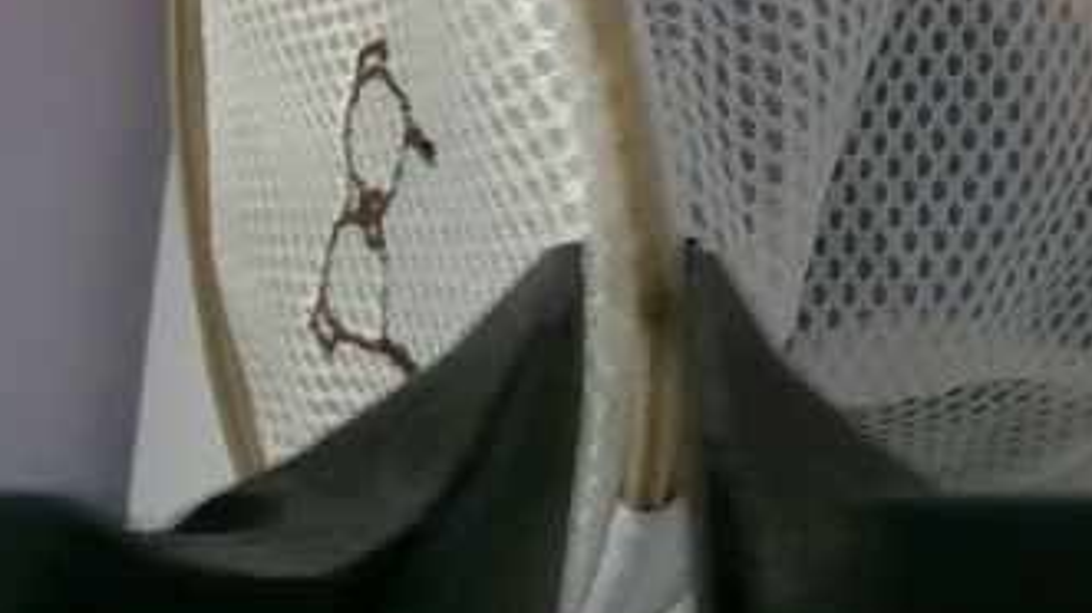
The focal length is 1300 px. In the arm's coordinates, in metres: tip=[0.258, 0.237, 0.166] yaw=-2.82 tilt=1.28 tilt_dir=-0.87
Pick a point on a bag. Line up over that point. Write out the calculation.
Bag: pixel (915, 100)
Going straight down, the gripper lands at: (630, 282)
Gap right in the image ≈ -0.007 m (as if seen from straight overhead; perspective puts the point's pixel right of the landing spot)
Gap up in the image ≈ 0.032 m
Image right, in the arm's axes = (cos(yaw), sin(yaw)) = (cos(-2.82), sin(-2.82)) = (-0.949, -0.316)
Image up, in the arm's axes = (-sin(yaw), cos(yaw)) = (0.316, -0.949)
Move = gap right × image right + gap up × image up = -0.007 × (-0.949, -0.316) + 0.032 × (0.316, -0.949) = (0.017, -0.028) m
Target = tip + move = (0.258, 0.237) + (0.017, -0.028) = (0.275, 0.209) m
Length of the move = √(0.017² + (-0.028)²) = 0.033 m
Lined up to begin with (within 0.02 m)? 0.033 ≥ 0.02, so no
